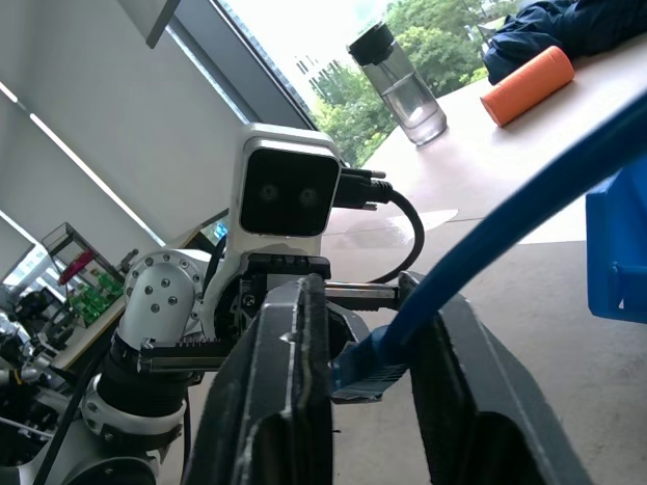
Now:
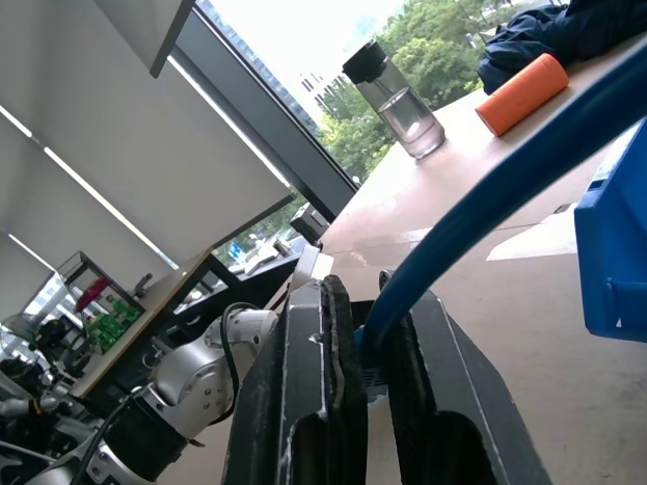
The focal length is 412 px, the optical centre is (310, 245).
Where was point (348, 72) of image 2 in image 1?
[354, 53]
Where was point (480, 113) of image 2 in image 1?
[485, 102]
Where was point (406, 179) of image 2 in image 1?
[406, 164]
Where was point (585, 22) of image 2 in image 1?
[594, 17]
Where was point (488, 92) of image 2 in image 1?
[493, 82]
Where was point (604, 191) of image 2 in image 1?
[617, 177]
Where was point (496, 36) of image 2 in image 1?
[505, 26]
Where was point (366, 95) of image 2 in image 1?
[371, 77]
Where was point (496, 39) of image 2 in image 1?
[505, 29]
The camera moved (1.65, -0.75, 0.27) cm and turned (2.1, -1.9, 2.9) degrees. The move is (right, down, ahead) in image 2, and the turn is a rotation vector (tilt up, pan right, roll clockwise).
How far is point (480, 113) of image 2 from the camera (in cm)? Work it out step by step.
In image 1: (485, 102)
Lens distortion: small
With the camera's turn undone = (485, 102) rotated by (-2.1, 1.9, -2.9) degrees = (492, 108)
Shift in x = 492 - 480 = 12 px
Pixels from centre = 492 - 310 = 182 px
Depth = (focal length * move right - pixels from centre * move ahead) / shift = (412 * 1.65 - 182 * 0.27) / 12 = (679.8 - 49.14) / 12 = 630.66 / 12 = 52.6 cm
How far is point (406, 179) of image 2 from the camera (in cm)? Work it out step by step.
In image 1: (406, 164)
Lens distortion: small
With the camera's turn undone = (406, 164) rotated by (-2.1, 1.9, -2.9) degrees = (416, 174)
Shift in x = 416 - 406 = 10 px
Pixels from centre = 416 - 310 = 106 px
Depth = (focal length * move right - pixels from centre * move ahead) / shift = (412 * 1.65 - 106 * 0.27) / 10 = (679.8 - 28.62) / 10 = 651.18 / 10 = 65.1 cm
